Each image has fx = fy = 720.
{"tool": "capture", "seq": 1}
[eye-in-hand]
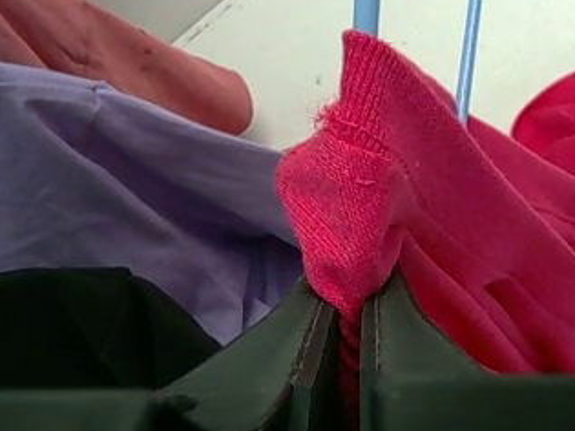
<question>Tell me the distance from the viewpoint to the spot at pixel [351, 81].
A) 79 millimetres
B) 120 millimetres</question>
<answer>B)</answer>
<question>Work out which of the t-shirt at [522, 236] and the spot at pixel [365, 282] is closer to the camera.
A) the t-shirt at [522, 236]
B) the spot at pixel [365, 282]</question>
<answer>B)</answer>
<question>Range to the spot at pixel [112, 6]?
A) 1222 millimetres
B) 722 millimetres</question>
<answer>B)</answer>
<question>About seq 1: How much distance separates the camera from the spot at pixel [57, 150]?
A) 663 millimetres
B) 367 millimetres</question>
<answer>B)</answer>
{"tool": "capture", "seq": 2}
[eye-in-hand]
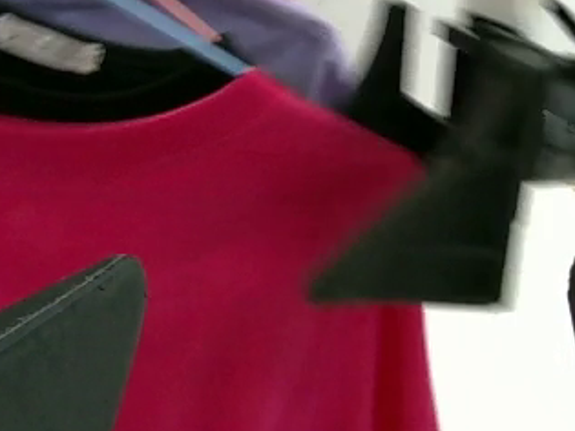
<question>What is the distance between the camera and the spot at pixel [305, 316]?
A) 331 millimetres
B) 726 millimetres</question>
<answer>A)</answer>
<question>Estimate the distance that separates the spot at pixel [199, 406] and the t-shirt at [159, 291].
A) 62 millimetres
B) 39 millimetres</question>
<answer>A)</answer>
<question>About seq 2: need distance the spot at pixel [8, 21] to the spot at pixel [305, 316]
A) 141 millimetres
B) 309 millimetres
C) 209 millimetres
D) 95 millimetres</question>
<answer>C)</answer>
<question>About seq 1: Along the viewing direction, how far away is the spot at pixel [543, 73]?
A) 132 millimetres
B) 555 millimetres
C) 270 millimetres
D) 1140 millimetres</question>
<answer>B)</answer>
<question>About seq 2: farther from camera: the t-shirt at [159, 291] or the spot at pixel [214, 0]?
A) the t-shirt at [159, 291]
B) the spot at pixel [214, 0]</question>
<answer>B)</answer>
